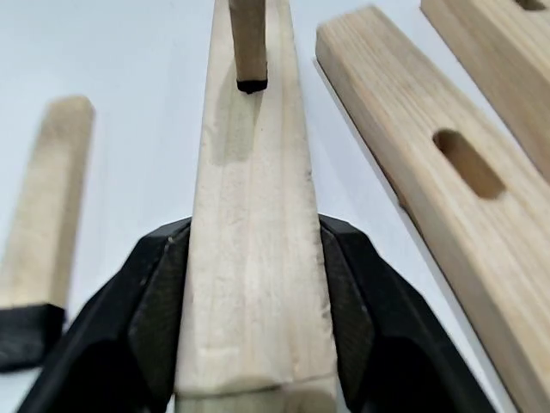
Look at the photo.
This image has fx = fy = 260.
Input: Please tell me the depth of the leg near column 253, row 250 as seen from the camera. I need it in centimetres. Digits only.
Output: 7.6
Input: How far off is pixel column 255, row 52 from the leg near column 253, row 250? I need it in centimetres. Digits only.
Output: 7.4
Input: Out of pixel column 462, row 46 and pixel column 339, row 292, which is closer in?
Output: pixel column 339, row 292
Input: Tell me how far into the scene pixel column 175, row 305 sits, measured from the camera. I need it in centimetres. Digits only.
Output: 7.0
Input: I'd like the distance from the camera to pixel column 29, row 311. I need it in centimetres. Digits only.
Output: 7.9
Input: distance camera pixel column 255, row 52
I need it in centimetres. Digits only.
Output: 9.7
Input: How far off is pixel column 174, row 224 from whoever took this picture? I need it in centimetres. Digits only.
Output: 8.3
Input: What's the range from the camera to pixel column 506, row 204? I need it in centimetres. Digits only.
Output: 7.7
